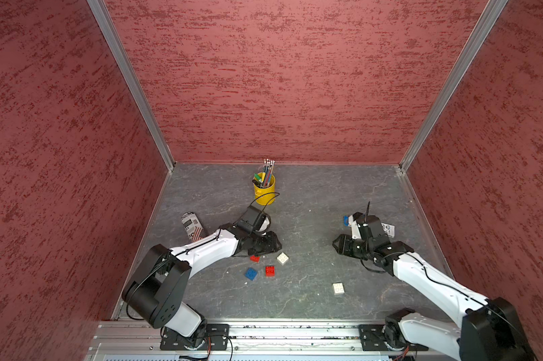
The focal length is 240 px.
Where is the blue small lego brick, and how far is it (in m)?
(250, 273), 0.873 m
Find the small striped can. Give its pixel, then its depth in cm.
(194, 228), 96.2 cm
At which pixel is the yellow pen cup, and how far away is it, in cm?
(265, 196), 102.1 cm
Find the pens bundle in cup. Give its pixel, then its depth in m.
(262, 180), 1.018 m
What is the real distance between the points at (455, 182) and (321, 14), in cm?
76.3
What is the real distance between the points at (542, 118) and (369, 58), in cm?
51.1
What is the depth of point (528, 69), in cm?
65.9
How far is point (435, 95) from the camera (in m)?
0.98
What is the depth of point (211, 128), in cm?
109.9
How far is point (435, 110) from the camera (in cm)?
100.7
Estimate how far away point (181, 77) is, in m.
0.92
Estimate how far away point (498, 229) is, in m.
0.75
